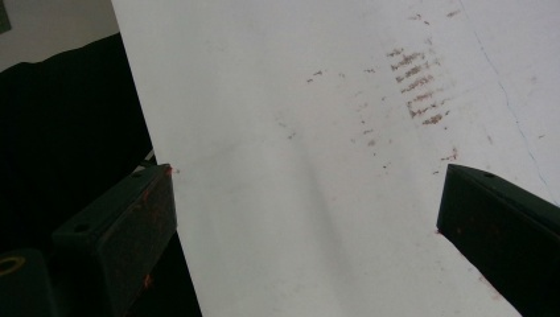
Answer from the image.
Give the depth of the spot at (x=250, y=145) relative to the camera. 26.9 cm
Give the depth of the spot at (x=28, y=159) relative to the camera. 40.7 cm
Give the depth of the spot at (x=490, y=41) relative to the camera. 24.4 cm
Give the depth of the spot at (x=408, y=147) relative to the camera. 24.9 cm
